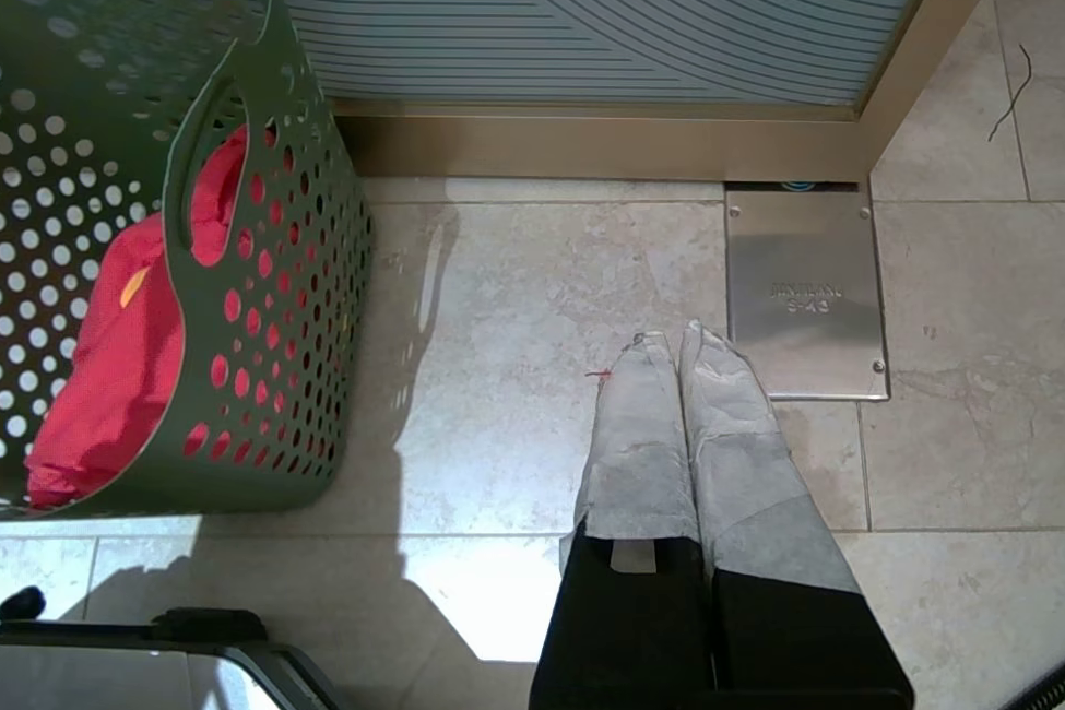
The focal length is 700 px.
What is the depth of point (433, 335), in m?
0.72
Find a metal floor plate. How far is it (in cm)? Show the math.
Pixel: (806, 295)
Opposite edges: (803, 188), (809, 400)
Size in pixels = √((809 - 803)² + (400 - 188)²) = 212 px
Physical size ≈ 23.3 cm
Depth = focal length · physical size / size in pixels = 700 · 23.3 / 212 = 76.9 cm
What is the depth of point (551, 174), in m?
0.75
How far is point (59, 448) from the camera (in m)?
0.52
